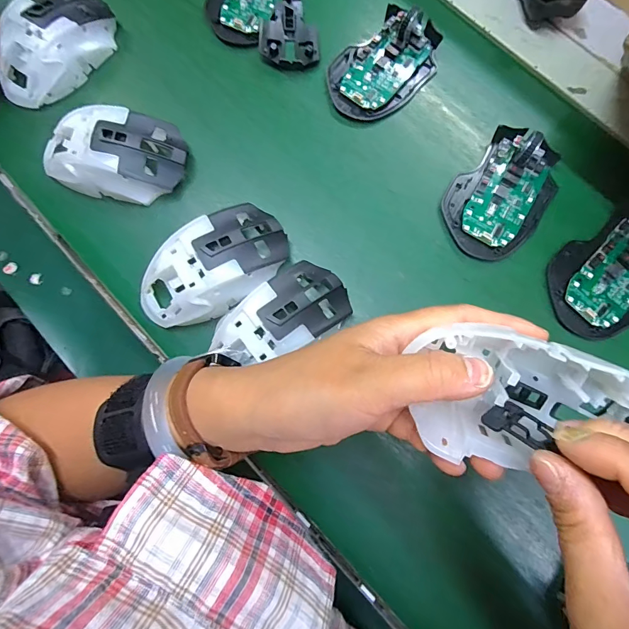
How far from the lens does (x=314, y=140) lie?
31.6 centimetres

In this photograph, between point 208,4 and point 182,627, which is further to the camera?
point 208,4

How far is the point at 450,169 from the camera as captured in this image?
30.1cm

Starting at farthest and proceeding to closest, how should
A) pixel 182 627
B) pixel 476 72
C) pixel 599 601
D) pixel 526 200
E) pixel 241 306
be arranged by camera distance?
pixel 476 72 > pixel 526 200 > pixel 241 306 > pixel 182 627 > pixel 599 601

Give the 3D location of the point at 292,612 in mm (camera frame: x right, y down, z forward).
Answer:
(-9, 131, 175)

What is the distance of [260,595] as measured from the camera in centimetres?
17.2

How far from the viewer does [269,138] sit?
1.042 feet

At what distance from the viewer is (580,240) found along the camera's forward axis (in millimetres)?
290

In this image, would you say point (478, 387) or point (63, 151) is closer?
point (478, 387)

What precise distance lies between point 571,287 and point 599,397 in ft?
0.448

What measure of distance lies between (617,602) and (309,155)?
0.316 m

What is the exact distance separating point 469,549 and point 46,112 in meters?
0.477

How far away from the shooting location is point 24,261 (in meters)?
0.306

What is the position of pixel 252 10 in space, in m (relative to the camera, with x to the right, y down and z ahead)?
(-0.055, -0.273, 0.327)

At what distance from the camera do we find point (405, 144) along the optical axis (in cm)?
30.7

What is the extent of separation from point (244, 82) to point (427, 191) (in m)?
0.188

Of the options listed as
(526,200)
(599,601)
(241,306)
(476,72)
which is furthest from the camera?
(476,72)

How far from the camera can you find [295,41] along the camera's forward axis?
0.328 metres

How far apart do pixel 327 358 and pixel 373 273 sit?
142mm

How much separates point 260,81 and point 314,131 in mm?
67

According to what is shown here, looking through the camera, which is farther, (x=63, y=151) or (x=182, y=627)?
(x=63, y=151)

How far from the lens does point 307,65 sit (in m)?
0.322

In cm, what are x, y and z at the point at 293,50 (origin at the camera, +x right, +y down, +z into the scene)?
(-1.8, -23.8, 32.7)
